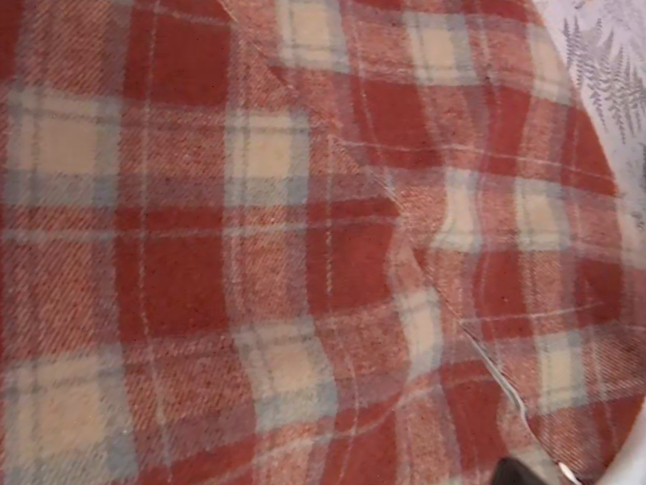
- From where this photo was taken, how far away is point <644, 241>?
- 52.4 centimetres.
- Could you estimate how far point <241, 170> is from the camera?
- 24.1 centimetres.
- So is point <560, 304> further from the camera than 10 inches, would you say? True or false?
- True.
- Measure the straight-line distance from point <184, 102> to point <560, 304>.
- 27.4 centimetres.
